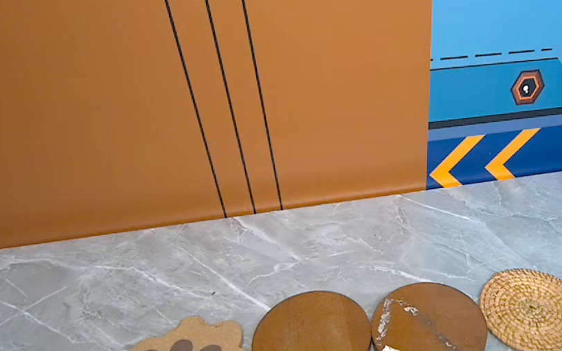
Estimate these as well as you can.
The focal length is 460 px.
From the camera, how far is the spot at <93, 55>? A rough figure will do.

558 mm

camera to the spot at <422, 233> distance pls
A rough figure will do.

529 mm

What is the depth value of the spot at <559, 42>? A rough figure will do.

536 mm

How far is the spot at <14, 225> from me, looking through this camera? A rough figure will do.

653 mm

Find the distance between the spot at <116, 179> and the camera. A rough figure will do.

626 mm

For the log: distance between the spot at <93, 55> and the spot at <559, 42>? A rough figure will do.

529 mm

If I'm looking through this camera, how far away is the spot at <527, 189>? A rough figure will do.

566 mm

I want to know how far the spot at <226, 221> is from the camera. A rough figure will do.

612 mm

